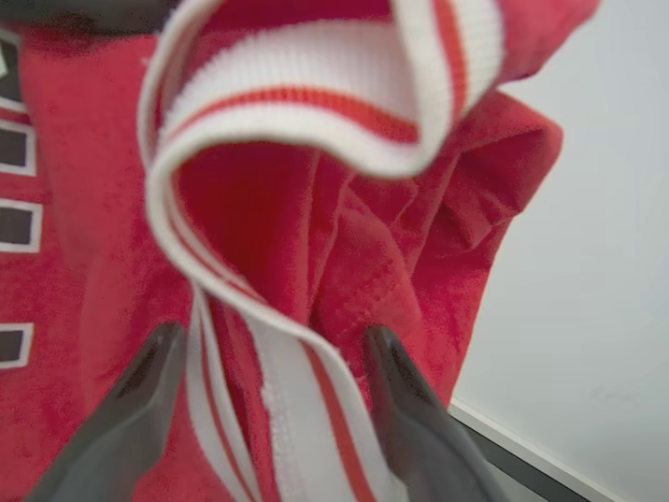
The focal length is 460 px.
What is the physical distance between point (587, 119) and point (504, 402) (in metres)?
0.40

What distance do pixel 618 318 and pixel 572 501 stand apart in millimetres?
277

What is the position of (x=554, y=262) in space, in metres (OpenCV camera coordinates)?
(0.272, 0.016, 0.605)

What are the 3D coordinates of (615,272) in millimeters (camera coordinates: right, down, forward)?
(326, 27, 571)

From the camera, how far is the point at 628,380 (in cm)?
59.4

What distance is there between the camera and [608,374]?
0.60m

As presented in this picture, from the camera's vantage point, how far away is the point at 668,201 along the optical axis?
527mm

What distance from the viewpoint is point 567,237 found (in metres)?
0.59

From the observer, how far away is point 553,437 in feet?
2.18

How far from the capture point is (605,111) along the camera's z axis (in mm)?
537

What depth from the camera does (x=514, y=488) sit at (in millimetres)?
647

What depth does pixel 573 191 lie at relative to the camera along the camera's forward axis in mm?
574

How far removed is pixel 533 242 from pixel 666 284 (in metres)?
0.15

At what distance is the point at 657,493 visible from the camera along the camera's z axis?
606 mm

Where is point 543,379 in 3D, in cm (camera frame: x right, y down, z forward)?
(28.8, 17.9, 65.3)

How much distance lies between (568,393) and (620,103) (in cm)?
36.3
